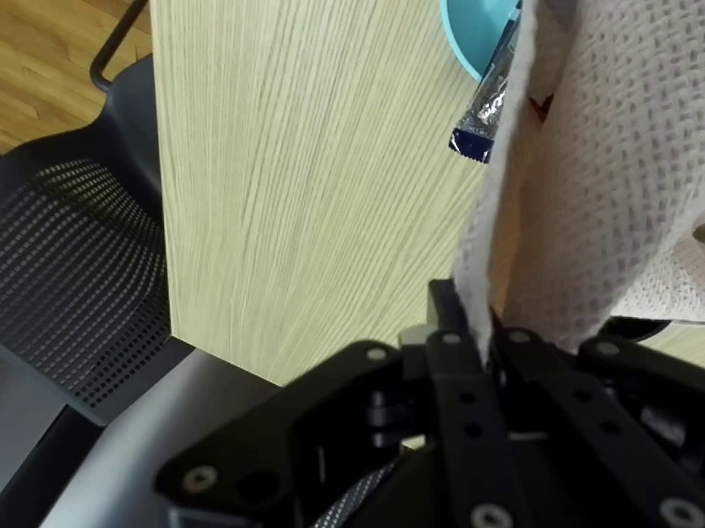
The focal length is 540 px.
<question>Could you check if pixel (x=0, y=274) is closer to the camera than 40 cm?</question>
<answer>No.</answer>
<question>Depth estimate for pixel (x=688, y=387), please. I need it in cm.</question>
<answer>10.5 cm.</answer>
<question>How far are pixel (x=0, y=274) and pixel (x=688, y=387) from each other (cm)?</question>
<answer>91.6 cm.</answer>
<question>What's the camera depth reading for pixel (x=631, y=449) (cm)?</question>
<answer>8.2 cm.</answer>
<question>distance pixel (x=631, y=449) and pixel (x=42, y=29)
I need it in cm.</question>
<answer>179.6 cm.</answer>
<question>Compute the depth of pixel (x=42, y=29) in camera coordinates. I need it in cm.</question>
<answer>148.2 cm.</answer>
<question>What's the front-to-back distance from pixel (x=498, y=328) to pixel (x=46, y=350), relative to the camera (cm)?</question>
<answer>75.2 cm.</answer>
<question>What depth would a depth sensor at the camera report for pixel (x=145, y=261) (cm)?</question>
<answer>100.3 cm.</answer>
